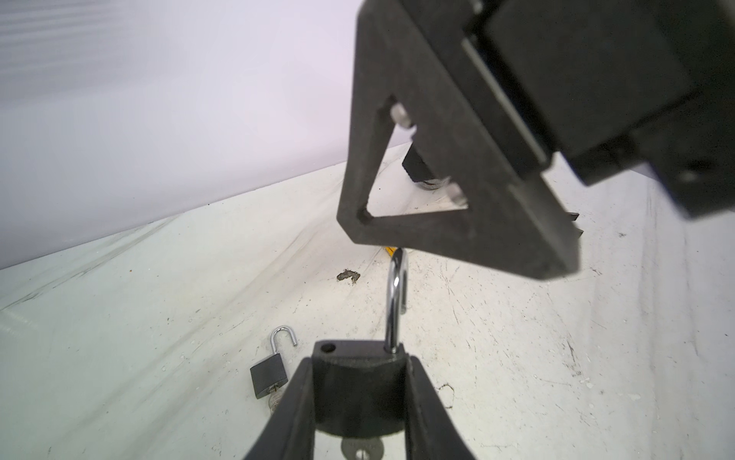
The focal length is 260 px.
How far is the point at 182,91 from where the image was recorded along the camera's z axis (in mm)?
411

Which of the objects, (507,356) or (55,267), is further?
(55,267)

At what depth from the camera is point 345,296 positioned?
333mm

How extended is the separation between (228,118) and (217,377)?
15.15 inches

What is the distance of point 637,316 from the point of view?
0.962 feet

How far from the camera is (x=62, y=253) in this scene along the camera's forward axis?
421 millimetres

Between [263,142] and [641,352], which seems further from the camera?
[263,142]

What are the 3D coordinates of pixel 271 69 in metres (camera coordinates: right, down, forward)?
(-0.156, -0.253, 0.447)

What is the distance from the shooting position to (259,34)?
1.360ft

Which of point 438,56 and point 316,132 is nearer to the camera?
point 438,56

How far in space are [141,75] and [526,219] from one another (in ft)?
1.731

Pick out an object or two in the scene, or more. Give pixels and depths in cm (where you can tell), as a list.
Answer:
- key (361, 451)
- dark padlock (358, 390): 8.4 cm

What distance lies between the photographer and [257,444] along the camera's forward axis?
0.060m

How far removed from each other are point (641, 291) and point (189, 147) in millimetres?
691

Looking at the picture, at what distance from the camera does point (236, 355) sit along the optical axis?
0.946 ft

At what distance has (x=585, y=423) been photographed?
22.8 cm

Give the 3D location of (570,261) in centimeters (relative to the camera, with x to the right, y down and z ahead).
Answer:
(4.4, 0.7, 5.4)

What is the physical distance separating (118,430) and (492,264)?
36.3 centimetres
